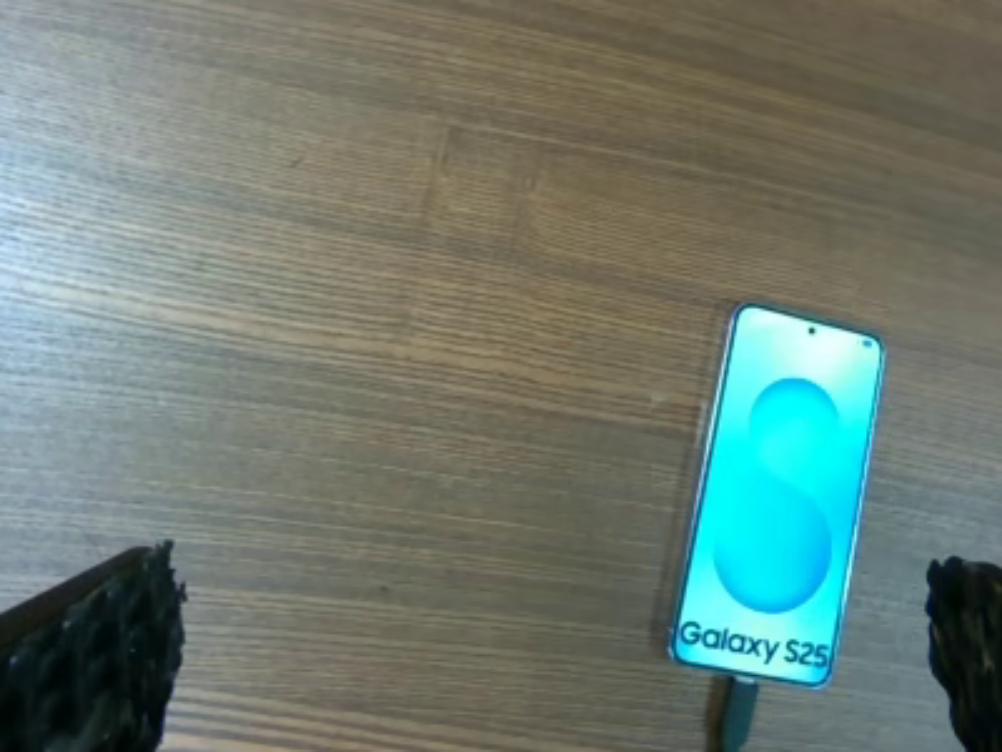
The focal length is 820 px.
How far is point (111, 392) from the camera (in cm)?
28.6
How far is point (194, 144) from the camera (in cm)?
30.2
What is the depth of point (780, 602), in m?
0.325
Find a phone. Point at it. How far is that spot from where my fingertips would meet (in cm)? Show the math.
Where the fingertips would meet: at (564, 598), depth ≈ 9.5 cm
Phone: at (757, 622), depth ≈ 32.2 cm
Ahead = object depth - fingertip depth = 32.2 - 9.5 = 22.7 cm
Right of the fingertips ≈ 7.4 cm
Down from the fingertips ≈ 9.0 cm
Distance = sqrt(ahead^2 + right^2 + down^2) = sqrt(22.7^2 + 7.4^2 + 9.0^2) = 25.5 cm
